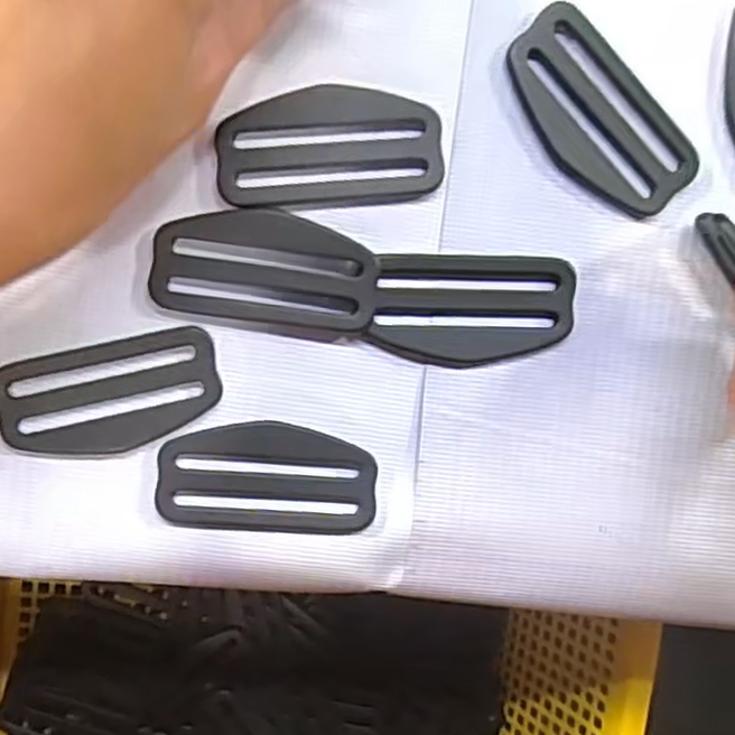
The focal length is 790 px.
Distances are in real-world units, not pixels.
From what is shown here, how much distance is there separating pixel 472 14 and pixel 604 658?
25.9 centimetres

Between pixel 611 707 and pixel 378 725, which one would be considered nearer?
pixel 611 707

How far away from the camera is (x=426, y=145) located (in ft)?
0.72

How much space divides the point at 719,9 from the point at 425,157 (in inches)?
3.50

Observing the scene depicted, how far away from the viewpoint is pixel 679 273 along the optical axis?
0.760 ft

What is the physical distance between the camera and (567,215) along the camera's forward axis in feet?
0.74

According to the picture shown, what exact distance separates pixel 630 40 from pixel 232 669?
30.4 cm

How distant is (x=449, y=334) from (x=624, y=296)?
5.1 cm

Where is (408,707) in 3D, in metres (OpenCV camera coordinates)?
(0.021, 0.172, 0.385)

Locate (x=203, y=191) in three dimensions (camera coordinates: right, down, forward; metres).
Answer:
(-0.043, -0.046, 0.211)

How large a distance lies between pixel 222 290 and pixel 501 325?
0.08m

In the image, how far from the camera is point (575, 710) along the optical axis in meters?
0.35

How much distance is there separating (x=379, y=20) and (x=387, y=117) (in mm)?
25

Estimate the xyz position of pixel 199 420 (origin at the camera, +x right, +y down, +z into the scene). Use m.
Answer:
(-0.046, 0.015, 0.212)

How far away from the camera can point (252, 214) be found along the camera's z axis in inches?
8.36

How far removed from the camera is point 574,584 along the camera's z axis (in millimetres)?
230

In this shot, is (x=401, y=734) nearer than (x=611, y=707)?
No

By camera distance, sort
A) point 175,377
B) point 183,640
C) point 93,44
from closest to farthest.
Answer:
point 93,44
point 175,377
point 183,640

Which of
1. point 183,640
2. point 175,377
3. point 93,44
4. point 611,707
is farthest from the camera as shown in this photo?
point 183,640

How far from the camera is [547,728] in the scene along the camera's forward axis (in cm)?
36.5

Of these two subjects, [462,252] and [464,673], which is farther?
[464,673]

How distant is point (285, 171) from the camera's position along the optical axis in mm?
215

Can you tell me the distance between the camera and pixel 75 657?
14.24 inches
